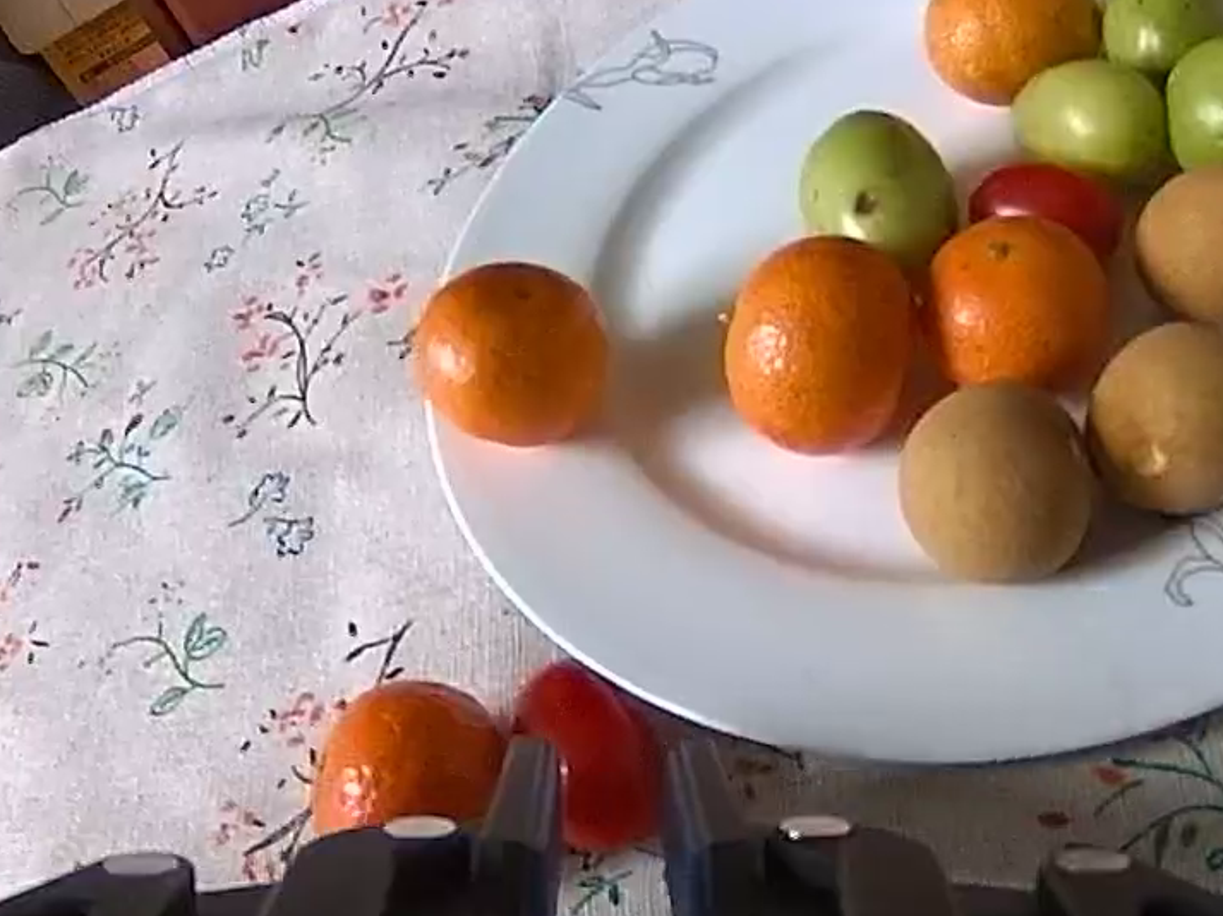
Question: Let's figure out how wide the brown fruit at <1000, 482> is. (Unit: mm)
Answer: Close to 27 mm.

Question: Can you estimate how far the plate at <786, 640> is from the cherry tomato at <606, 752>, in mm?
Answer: 32 mm

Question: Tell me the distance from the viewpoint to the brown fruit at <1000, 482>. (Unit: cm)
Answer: About 16.5 cm.

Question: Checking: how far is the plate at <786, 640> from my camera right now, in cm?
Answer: 18.2 cm from the camera.

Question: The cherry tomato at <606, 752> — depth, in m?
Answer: About 0.169 m.

